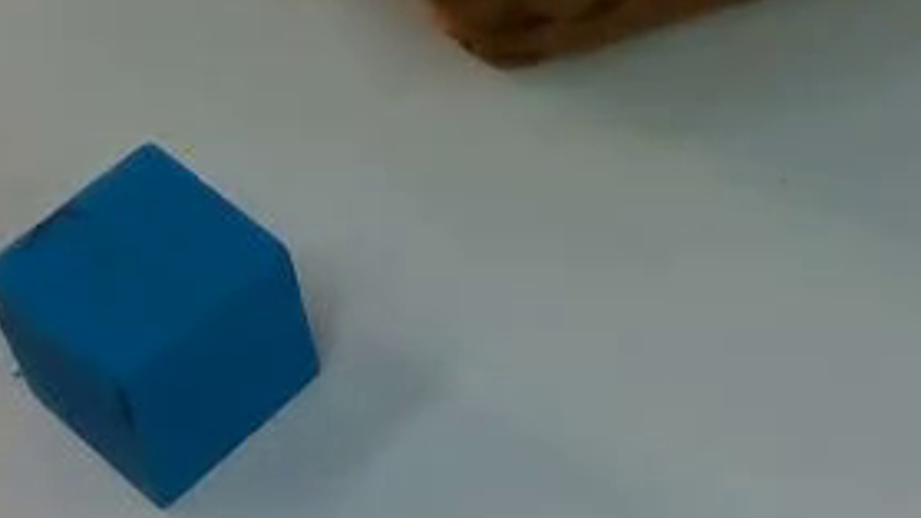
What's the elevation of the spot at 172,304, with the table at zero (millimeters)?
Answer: Its height is 49mm.
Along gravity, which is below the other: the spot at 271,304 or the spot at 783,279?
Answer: It's the spot at 783,279.
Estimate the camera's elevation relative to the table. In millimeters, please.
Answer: The camera is at 385mm.
